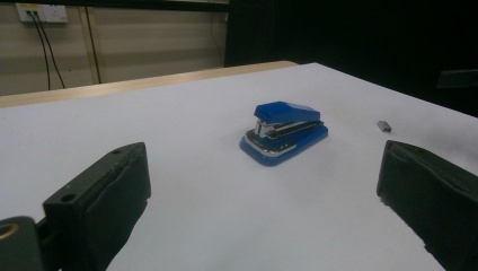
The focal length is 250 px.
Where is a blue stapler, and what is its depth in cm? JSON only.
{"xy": [291, 129], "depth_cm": 30.8}
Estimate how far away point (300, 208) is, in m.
0.23
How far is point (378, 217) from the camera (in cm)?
23.6
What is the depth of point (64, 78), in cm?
128.0
